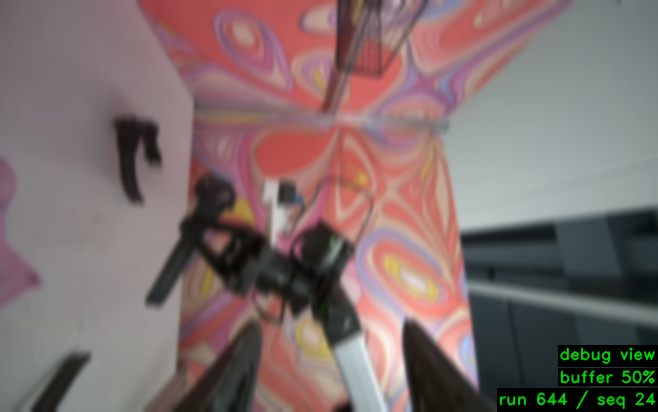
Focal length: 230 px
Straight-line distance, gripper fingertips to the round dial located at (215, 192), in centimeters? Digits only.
26.0

